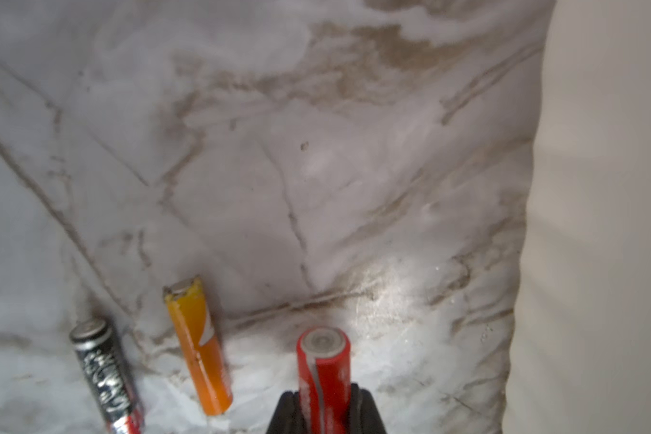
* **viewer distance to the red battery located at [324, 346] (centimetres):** 8.1
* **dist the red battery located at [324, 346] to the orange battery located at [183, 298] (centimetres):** 4.2
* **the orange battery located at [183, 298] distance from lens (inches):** 3.6
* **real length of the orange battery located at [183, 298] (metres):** 0.044
